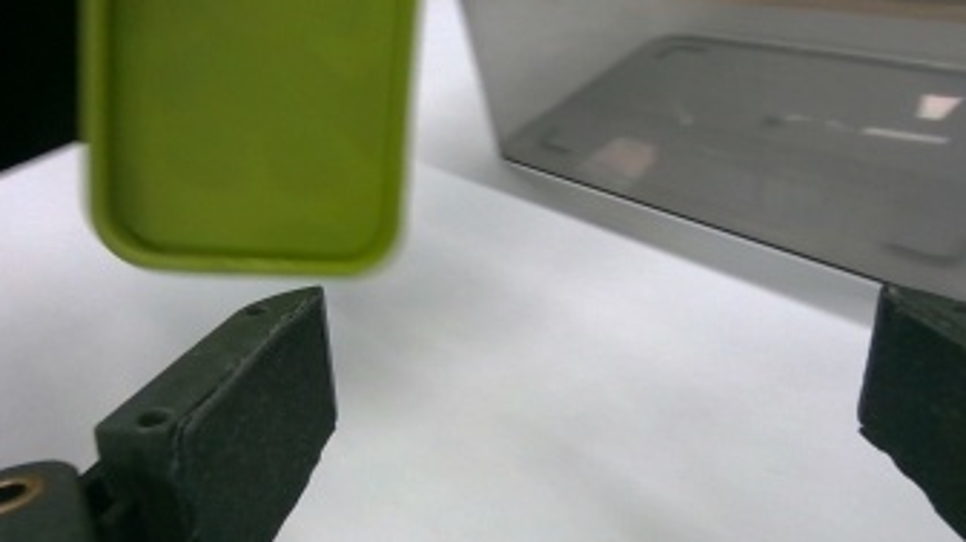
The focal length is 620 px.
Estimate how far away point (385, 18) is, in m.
0.16
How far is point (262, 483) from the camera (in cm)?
7.5
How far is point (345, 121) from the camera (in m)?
0.16
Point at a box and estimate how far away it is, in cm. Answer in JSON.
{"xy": [841, 104], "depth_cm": 17.6}
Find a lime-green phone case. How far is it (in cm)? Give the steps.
Position in the image: (247, 53)
Opposite edges: (84, 101), (408, 101)
Size in the image = 408 - 84 = 324 px
Real size: about 7.4 cm
Depth = focal length * real size / size in the image = 620 * 7.4 / 324 = 14.2 cm
